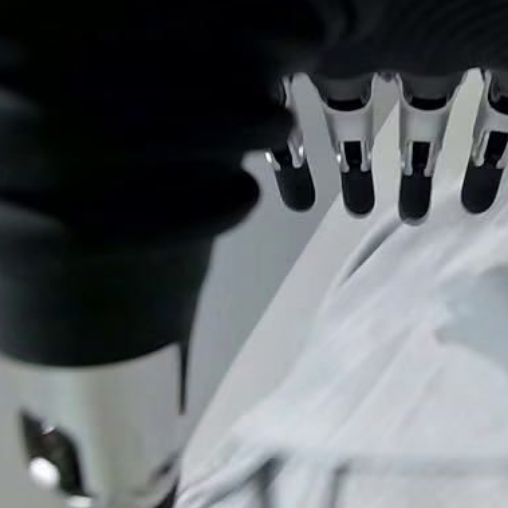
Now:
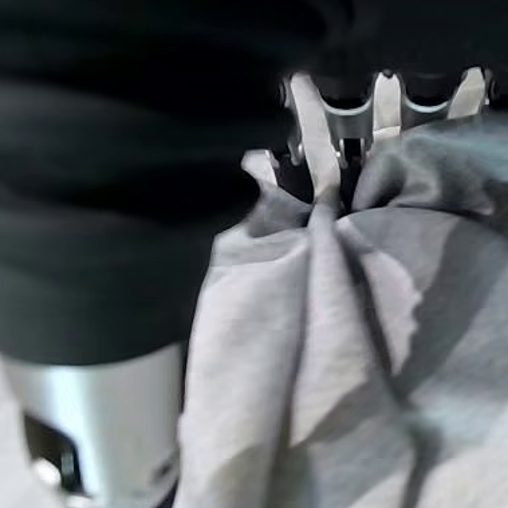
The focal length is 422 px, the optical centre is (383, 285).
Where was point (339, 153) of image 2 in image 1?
on the gripper
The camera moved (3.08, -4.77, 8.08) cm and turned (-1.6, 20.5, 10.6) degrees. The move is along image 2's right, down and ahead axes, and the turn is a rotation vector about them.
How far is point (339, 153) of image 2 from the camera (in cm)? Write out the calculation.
In image 1: it moves with the camera, so can't triangulate
Depth ≈ 12.5 cm
